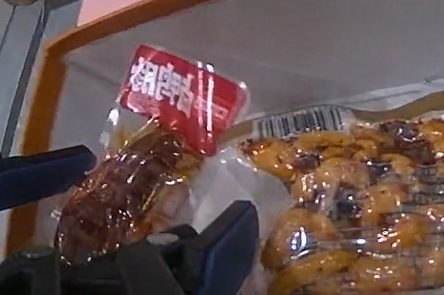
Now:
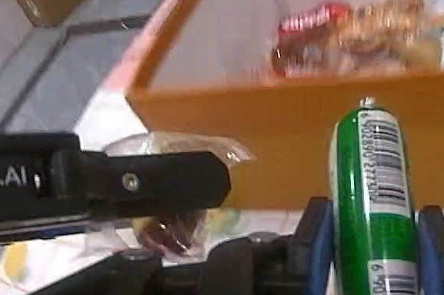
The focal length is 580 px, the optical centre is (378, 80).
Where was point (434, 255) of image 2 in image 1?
on the gripper
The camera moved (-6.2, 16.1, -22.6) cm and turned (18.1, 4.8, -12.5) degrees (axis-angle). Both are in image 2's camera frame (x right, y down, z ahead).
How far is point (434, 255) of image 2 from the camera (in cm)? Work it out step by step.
Same point in image 1: it moves with the camera, so can't triangulate
Depth ≈ 10.6 cm
